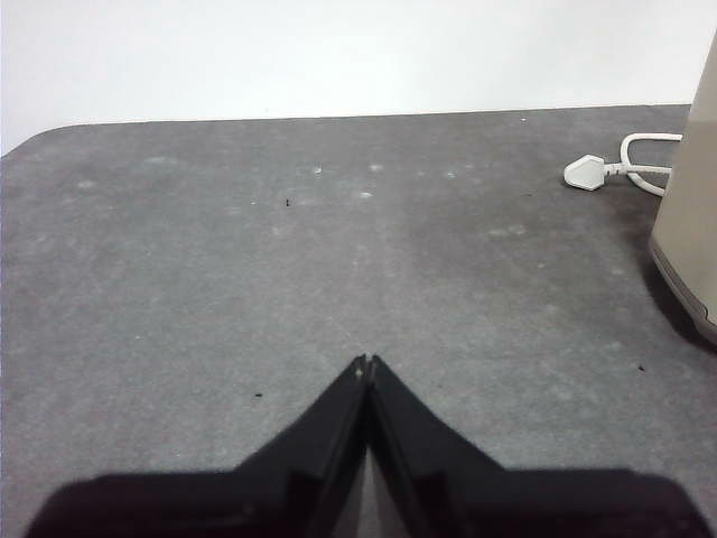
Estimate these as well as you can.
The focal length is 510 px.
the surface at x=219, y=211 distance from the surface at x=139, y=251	8.5 cm
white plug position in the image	x=584, y=172
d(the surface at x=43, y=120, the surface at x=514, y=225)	64.0 cm
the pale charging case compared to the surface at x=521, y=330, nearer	not in view
